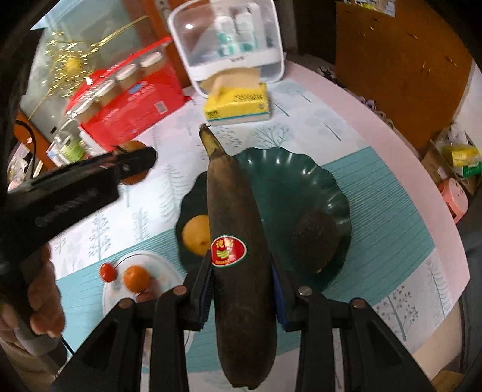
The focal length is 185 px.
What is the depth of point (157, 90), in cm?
36.4
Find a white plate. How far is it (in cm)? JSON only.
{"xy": [163, 265], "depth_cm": 25.7}
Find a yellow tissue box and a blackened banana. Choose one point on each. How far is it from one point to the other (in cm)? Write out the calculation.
Yellow tissue box: pixel (238, 103), depth: about 32.1 cm
Blackened banana: pixel (238, 241), depth: about 9.6 cm
Difference across the image: about 22.3 cm
Depth difference = 32.1 - 9.6 = 22.5 cm
Distance = sqrt(difference across the image^2 + depth difference^2) = sqrt(22.3^2 + 22.5^2) = 31.7 cm
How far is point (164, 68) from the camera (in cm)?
32.9
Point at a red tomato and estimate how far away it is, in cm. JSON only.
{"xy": [109, 271], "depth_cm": 24.8}
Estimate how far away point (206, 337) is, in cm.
20.0
